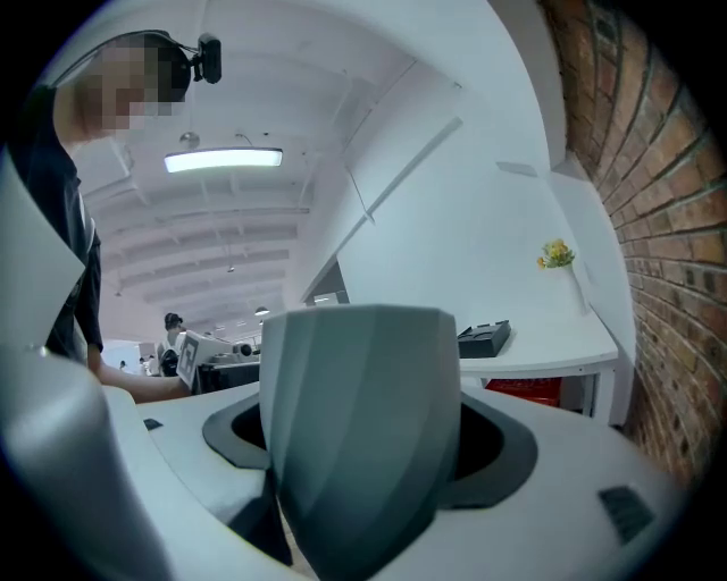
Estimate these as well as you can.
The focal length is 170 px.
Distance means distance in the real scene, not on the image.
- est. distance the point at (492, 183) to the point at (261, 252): 5.13 metres
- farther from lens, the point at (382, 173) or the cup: The point at (382, 173)
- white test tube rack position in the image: Not visible
